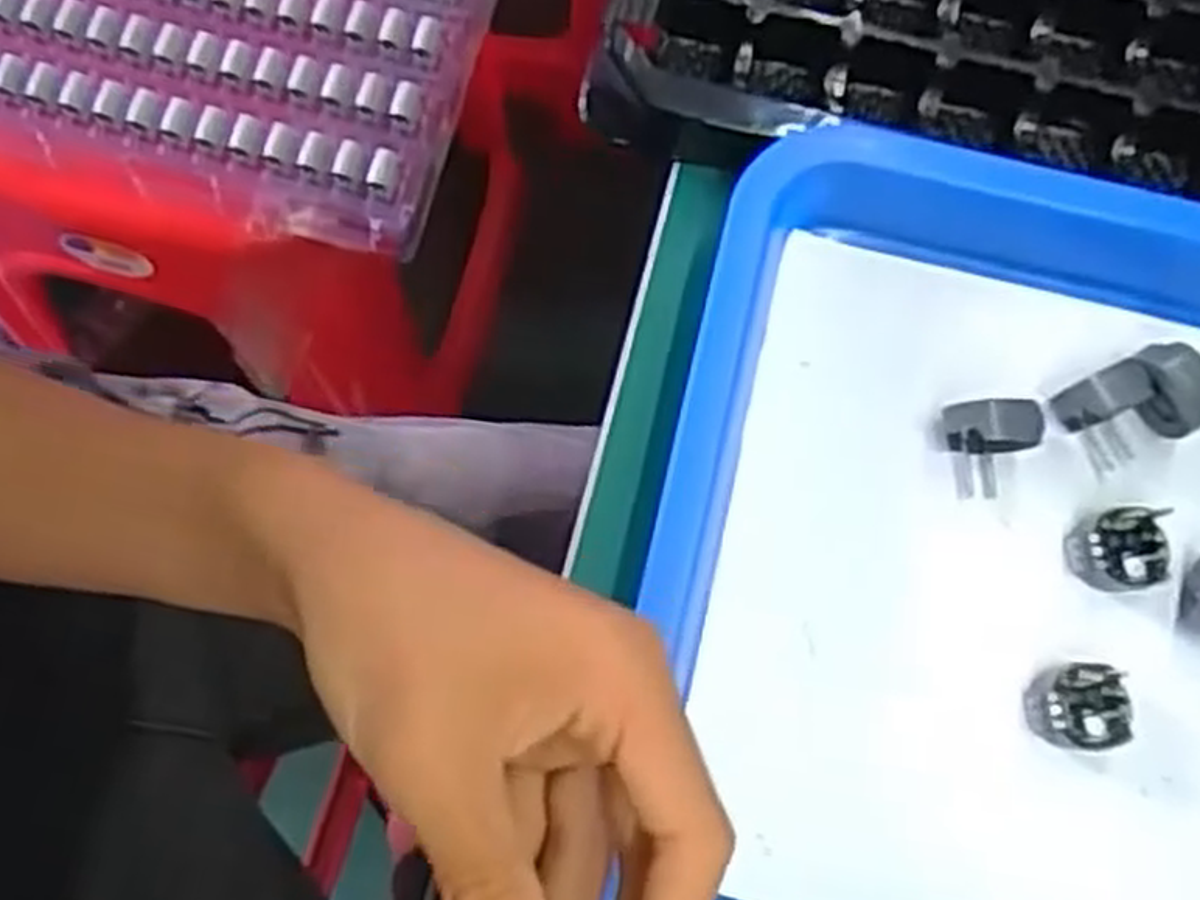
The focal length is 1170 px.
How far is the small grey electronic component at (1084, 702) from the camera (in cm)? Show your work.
Edges: (1022, 707), (1132, 707)
Physical size ≈ 3.3 cm
Size in pixels = 1132 - 1022 = 110 px
Depth = focal length × physical size / size in pixels = 1170 × 3.3 / 110 = 35.1 cm
